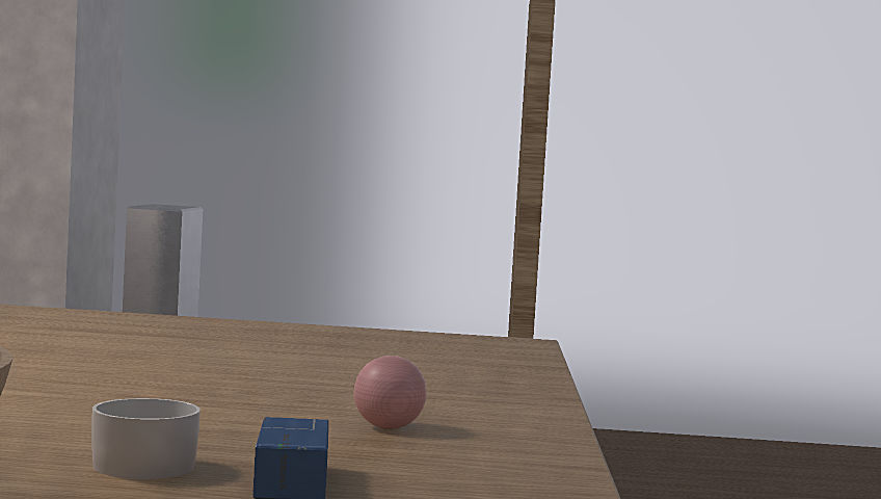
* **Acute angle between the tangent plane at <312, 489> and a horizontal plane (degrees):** 90°
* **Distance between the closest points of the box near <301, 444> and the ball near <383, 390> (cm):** 8 cm
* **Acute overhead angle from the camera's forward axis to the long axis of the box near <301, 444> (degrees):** 5°
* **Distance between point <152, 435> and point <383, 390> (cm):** 16 cm
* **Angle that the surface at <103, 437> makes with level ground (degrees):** 88°
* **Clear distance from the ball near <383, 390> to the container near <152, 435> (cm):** 12 cm
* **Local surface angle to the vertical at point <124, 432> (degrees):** 1°
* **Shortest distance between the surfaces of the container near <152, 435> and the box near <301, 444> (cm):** 3 cm
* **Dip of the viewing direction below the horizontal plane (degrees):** 4°
